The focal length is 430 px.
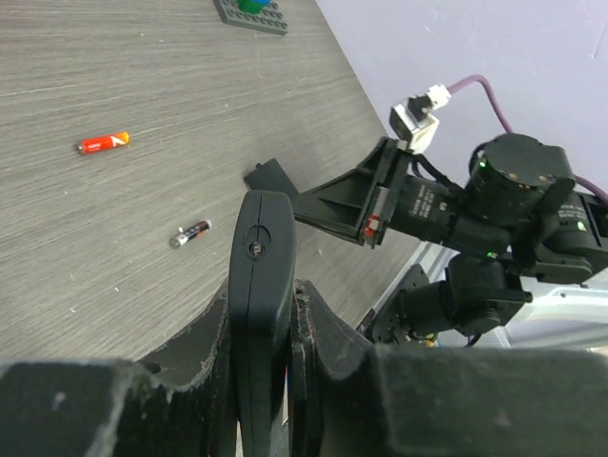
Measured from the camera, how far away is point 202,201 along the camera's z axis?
392 millimetres

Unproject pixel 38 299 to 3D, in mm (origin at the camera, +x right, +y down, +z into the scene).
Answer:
(-168, 45, 259)

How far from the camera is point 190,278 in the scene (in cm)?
35.2

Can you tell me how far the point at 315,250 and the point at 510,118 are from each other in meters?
0.434

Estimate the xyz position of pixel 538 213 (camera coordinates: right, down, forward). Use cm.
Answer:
(19.5, -1.3, 37.0)

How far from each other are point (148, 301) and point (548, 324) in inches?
28.77

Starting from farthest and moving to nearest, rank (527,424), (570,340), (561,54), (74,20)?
(570,340) → (561,54) → (74,20) → (527,424)

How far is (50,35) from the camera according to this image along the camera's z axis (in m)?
0.333

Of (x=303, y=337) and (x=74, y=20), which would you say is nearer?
(x=303, y=337)

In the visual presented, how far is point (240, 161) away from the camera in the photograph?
1.486 ft

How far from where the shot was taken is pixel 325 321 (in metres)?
0.100

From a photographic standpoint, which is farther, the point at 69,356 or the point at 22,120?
the point at 22,120

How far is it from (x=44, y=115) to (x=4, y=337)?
0.162 meters

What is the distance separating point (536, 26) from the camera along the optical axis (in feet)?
2.143

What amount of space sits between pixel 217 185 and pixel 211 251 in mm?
72

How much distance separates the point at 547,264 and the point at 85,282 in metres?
0.371

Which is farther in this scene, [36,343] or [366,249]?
[366,249]

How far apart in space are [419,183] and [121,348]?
0.952 feet

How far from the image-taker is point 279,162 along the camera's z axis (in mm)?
503

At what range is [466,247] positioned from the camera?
0.403m

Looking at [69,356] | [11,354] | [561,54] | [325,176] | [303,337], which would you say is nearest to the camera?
[303,337]

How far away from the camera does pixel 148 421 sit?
37 millimetres

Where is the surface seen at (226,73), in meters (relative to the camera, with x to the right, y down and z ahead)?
(-0.090, -0.179, 0.490)
